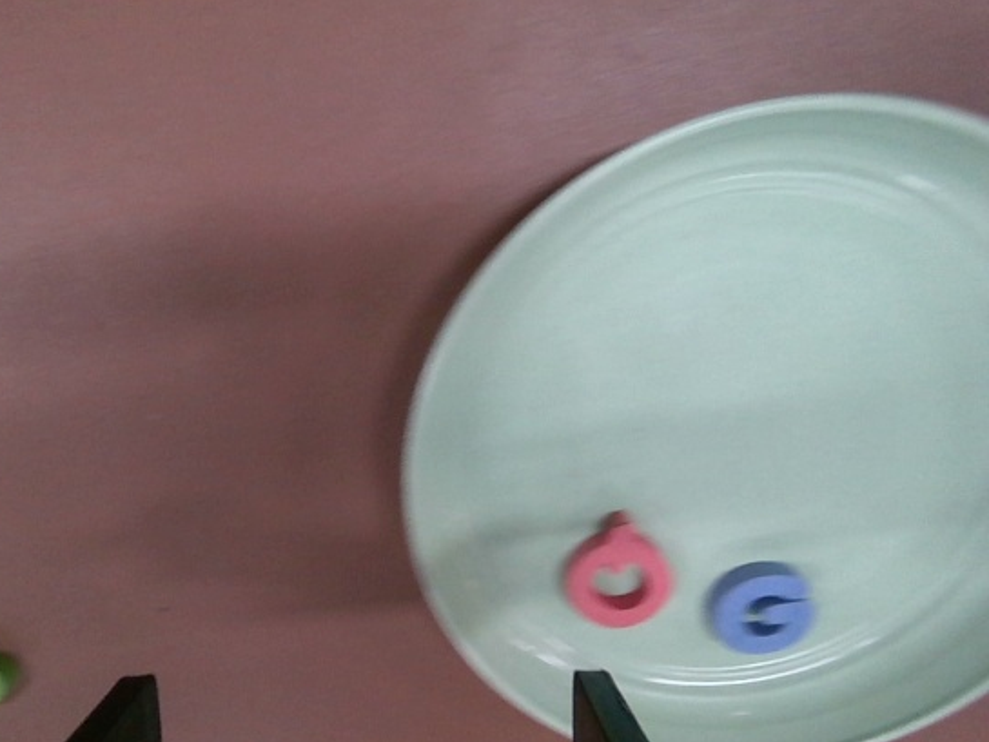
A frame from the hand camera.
[request] Hey, how wide's the blue letter at (763, 601)?
Options: 0.9 centimeters | 3.4 centimeters | 1.8 centimeters
[reply] 3.4 centimeters
[request] What is the direct line distance between the blue letter at (763, 601) and the pink letter at (617, 583)?
Options: 17.7 centimeters | 9.1 centimeters | 4.7 centimeters | 34.2 centimeters
[reply] 4.7 centimeters
[request] Say the depth of the blue letter at (763, 601).
Options: 22.6 centimeters | 12.8 centimeters | 7.3 centimeters | 4.1 centimeters
[reply] 22.6 centimeters
